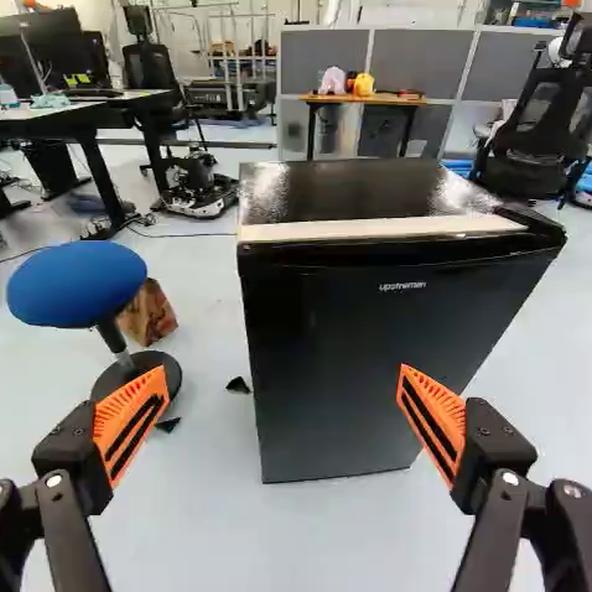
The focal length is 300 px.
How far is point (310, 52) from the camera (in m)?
2.50
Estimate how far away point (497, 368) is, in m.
1.20
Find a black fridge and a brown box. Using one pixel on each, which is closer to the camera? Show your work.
Black fridge: pixel (379, 333), depth ≈ 49.0 cm
Brown box: pixel (149, 313), depth ≈ 122.1 cm
Compare the depths: 49.0 < 122.1
Closer to the camera: black fridge
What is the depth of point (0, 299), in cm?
160.8
